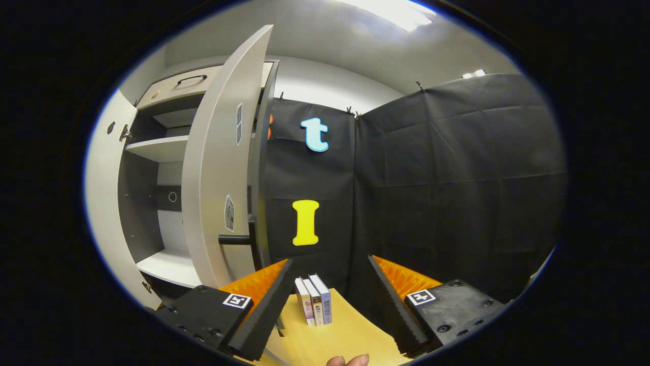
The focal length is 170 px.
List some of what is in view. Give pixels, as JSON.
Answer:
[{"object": "yellow table", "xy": [350, 335]}]

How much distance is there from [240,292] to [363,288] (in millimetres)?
1263

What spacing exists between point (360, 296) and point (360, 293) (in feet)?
0.097

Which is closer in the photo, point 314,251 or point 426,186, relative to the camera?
point 426,186

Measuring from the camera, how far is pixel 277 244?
0.933 m

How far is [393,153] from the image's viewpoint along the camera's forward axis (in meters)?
0.917

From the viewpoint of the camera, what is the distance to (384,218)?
0.950 metres

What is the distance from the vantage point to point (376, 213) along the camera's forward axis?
1009mm

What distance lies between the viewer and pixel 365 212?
108.0 cm

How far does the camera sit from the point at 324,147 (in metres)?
1.089

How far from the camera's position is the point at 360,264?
1053 millimetres

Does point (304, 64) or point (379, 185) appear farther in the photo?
point (304, 64)

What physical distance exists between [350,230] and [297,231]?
397mm

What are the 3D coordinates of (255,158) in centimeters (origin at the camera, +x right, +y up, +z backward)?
(-15.0, 6.8, -31.9)

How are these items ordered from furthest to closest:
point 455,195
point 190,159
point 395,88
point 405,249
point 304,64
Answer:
point 395,88, point 304,64, point 405,249, point 455,195, point 190,159

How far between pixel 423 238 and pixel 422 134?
64.2 centimetres

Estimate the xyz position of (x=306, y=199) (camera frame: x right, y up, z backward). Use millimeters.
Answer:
(-122, -91, -1034)

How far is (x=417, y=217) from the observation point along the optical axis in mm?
765
